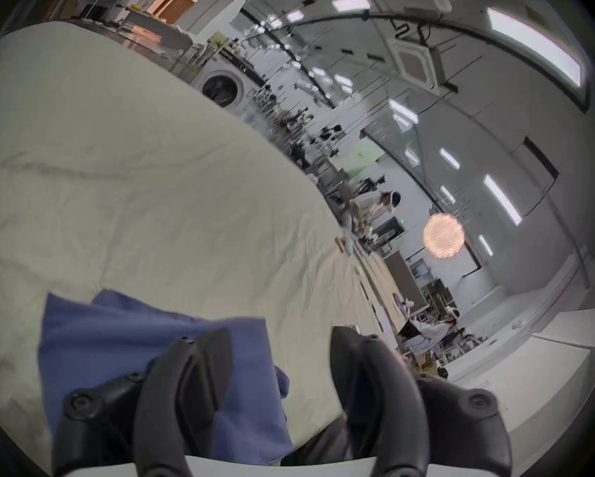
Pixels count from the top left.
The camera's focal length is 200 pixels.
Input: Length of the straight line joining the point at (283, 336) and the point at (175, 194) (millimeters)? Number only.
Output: 279
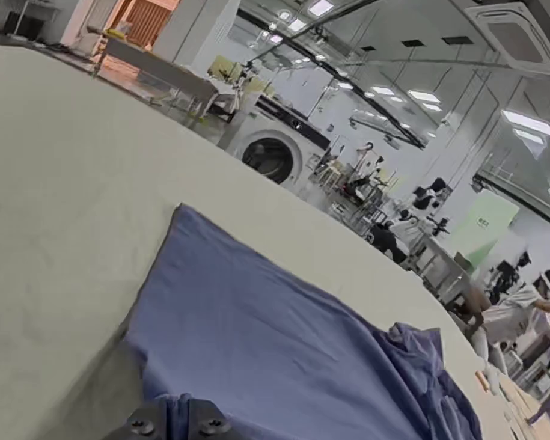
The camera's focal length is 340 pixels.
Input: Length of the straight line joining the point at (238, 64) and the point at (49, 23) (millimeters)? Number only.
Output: 4172
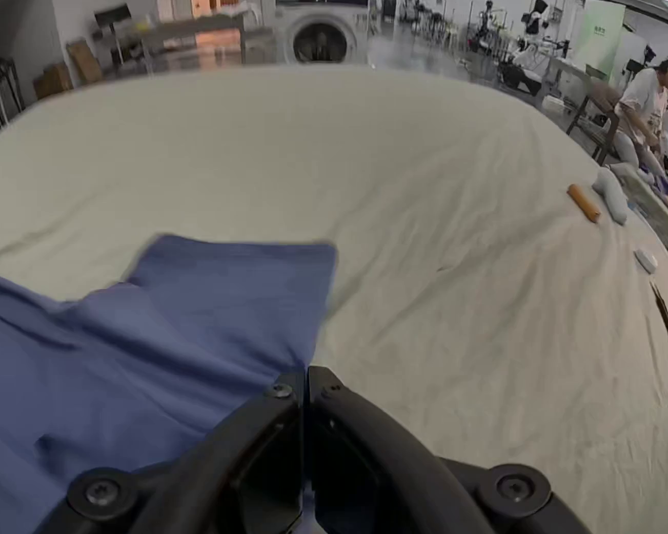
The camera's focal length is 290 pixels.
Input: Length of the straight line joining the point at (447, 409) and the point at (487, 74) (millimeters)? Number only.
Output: 5570
